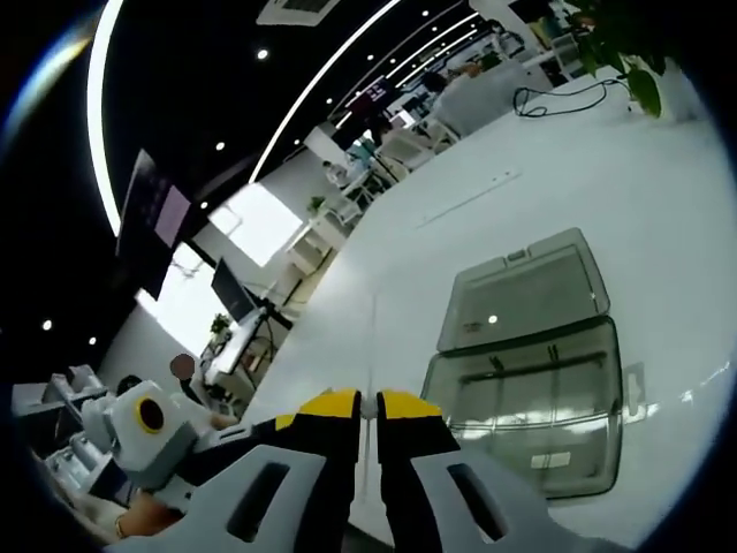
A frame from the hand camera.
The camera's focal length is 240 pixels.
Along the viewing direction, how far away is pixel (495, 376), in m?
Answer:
About 0.189 metres.
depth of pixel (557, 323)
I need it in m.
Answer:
About 0.147 metres.
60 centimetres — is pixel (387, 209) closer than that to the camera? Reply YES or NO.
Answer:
NO.
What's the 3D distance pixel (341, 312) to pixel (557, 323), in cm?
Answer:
About 46.1 centimetres.
